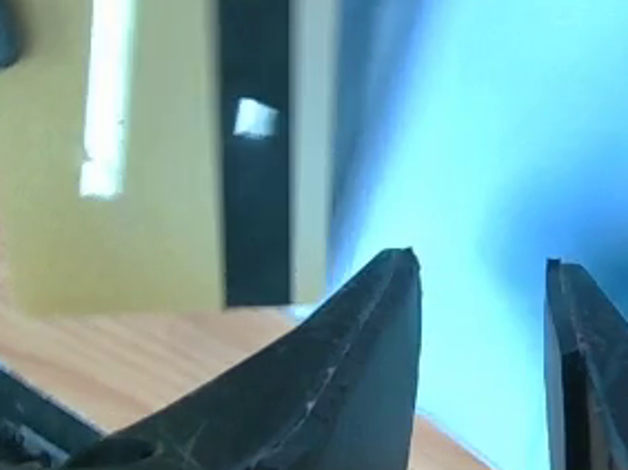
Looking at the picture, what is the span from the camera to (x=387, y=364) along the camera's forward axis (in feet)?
0.396

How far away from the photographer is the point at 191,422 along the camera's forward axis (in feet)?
0.288

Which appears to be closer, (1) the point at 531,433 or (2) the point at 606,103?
(2) the point at 606,103

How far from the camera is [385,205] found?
0.171m

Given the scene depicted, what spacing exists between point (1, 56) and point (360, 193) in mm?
63

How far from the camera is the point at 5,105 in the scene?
0.157 m

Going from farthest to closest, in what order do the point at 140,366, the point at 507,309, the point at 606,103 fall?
the point at 140,366 → the point at 507,309 → the point at 606,103

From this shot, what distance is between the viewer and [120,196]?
0.167 meters

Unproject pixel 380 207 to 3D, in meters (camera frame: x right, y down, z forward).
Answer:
(0.012, -0.005, 0.172)

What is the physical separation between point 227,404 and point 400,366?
0.152ft

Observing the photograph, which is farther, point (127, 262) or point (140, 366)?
point (140, 366)

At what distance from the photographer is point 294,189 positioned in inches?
6.66

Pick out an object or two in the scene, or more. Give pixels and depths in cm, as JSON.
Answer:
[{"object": "tan credit card", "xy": [140, 78], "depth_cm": 15.5}]

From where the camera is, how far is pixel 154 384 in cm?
23.7

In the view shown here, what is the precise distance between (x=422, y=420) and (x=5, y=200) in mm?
87

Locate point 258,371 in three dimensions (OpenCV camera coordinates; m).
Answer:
(-0.005, 0.014, 0.101)

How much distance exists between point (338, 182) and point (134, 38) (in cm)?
4.6

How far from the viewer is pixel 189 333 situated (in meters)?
0.226
